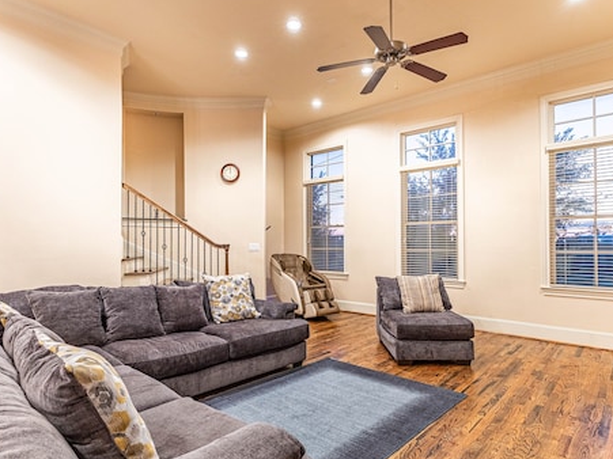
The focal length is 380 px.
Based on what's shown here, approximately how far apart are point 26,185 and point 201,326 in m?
2.07

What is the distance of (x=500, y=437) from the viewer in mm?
2386

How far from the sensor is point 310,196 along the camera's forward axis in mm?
7446

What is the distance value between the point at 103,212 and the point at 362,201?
3.98m

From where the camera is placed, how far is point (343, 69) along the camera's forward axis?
4.91 meters

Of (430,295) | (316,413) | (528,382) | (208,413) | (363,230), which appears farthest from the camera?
(363,230)

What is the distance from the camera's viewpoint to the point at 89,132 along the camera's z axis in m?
3.96

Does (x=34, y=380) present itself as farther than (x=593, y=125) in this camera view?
No

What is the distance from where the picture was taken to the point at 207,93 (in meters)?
5.75

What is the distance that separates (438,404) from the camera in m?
2.87

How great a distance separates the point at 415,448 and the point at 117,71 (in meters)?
4.55

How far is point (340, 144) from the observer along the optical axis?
22.5 feet

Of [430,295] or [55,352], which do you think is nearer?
[55,352]

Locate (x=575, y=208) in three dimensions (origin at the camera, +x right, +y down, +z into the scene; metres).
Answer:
(3.21, -0.25, 4.57)

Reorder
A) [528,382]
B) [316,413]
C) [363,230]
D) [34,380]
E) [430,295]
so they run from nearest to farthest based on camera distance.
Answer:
1. [34,380]
2. [316,413]
3. [528,382]
4. [430,295]
5. [363,230]

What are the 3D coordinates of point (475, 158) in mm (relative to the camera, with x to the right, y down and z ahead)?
(2331, -982, 5314)

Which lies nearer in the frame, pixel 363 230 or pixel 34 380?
pixel 34 380

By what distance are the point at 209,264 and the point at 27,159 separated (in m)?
2.81

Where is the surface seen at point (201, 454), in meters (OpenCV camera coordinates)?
(-0.29, 0.62, 1.03)

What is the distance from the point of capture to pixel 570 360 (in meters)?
3.89

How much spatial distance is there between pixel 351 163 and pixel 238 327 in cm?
411

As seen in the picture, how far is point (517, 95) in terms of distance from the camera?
499 cm

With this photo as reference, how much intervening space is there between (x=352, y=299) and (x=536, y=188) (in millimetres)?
3283
